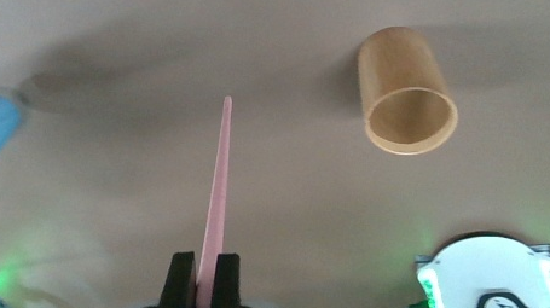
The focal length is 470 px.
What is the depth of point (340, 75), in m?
0.565
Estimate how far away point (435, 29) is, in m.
0.513
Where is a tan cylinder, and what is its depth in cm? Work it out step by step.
Location: (410, 110)
Endpoints: (374, 34), (424, 151)
Span in the image = √((424 − 374)² + (151 − 34)²) = 127 px
Actual span ≈ 13.9 cm
Depth = focal length × actual span / span in the image = 470 × 13.9 / 127 = 51.4 cm
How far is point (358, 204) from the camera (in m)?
0.678
